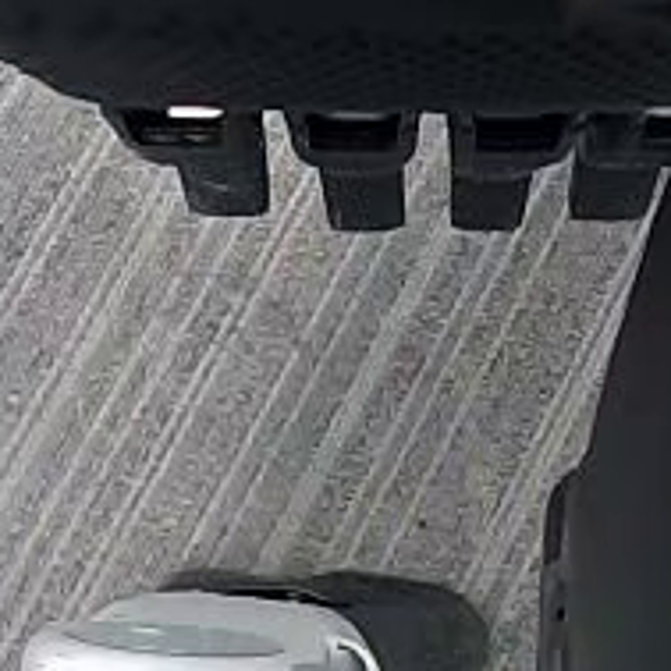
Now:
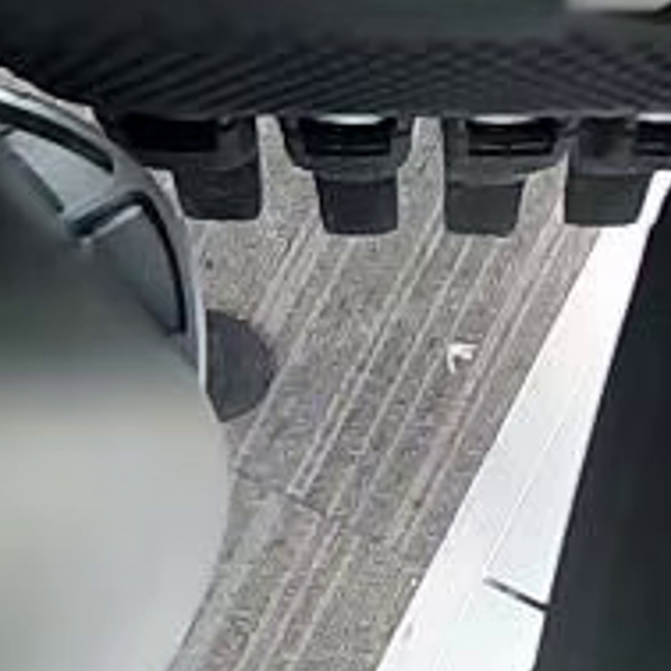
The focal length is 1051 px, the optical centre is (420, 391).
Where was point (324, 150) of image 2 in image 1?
on the gripper
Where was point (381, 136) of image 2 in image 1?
on the gripper
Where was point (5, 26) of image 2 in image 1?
on the gripper
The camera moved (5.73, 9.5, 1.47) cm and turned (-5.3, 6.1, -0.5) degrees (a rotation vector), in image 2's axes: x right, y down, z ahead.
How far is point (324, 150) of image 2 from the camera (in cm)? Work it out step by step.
In image 1: it moves with the camera, so can't triangulate
Depth by eye: about 11.1 cm
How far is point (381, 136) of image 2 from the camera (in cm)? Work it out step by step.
In image 1: it moves with the camera, so can't triangulate
Depth by eye: about 11.2 cm
